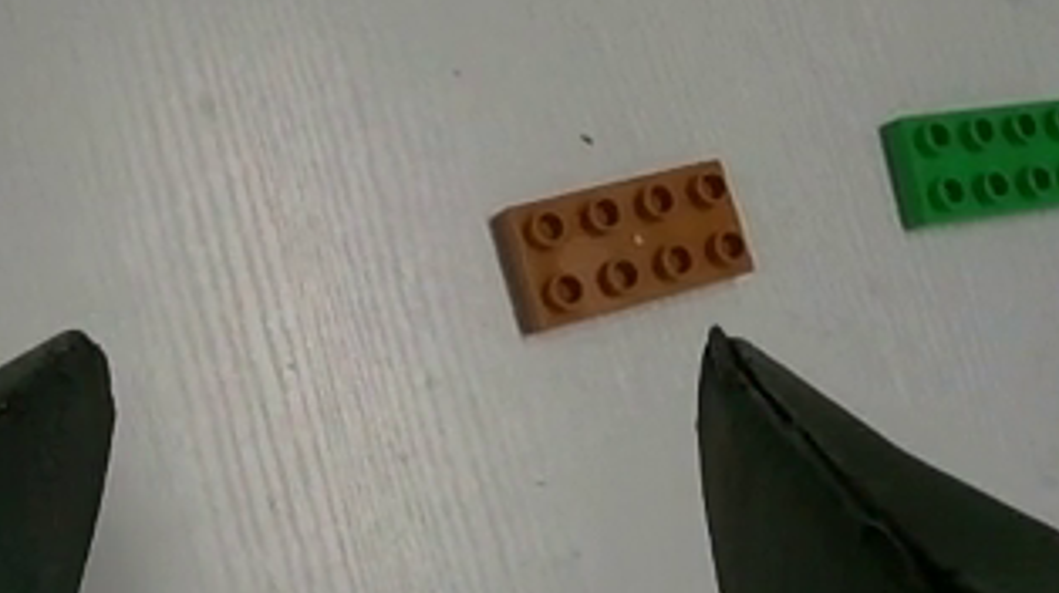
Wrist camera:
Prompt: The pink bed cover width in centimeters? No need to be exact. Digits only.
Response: Pink bed cover not found

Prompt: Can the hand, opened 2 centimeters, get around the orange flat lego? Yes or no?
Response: No

